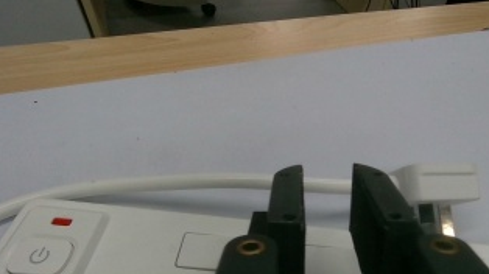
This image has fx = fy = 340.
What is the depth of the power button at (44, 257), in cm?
10.4
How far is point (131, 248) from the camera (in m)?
0.119
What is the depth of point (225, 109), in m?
0.209
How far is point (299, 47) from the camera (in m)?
0.306
